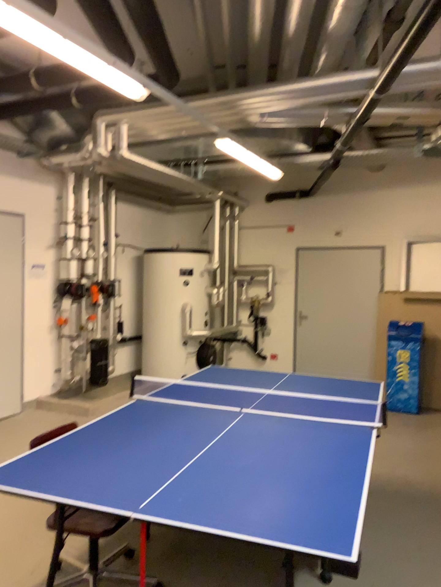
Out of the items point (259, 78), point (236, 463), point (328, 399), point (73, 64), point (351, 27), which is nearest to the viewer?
point (236, 463)

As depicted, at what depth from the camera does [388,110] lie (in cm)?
418

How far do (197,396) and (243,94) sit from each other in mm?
2413

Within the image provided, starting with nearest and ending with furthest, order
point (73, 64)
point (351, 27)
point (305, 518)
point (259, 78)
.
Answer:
point (305, 518) → point (73, 64) → point (351, 27) → point (259, 78)

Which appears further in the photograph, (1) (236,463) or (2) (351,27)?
(2) (351,27)

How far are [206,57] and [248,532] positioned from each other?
3.97 metres

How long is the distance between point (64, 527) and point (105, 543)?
0.39m

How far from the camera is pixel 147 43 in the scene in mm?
3100

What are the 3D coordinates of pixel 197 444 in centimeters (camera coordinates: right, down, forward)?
(-11, 78, 243)

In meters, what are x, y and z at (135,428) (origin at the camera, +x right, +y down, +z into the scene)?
(-0.45, 0.76, 2.65)

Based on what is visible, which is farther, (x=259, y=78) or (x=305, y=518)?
(x=259, y=78)

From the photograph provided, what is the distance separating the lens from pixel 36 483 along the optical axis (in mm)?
1938

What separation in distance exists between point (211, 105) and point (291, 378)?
2262 mm

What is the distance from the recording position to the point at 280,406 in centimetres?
293

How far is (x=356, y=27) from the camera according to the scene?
3.43 meters

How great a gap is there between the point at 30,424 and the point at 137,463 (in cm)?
316

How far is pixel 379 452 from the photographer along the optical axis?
4.50m

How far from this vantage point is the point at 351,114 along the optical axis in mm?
4141

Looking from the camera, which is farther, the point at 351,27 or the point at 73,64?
the point at 351,27

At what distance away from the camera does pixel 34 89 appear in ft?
12.8

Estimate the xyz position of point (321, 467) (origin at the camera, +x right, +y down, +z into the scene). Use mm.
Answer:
(443, 785, 2135)

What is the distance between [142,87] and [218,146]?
134cm

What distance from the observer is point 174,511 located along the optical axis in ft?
5.63
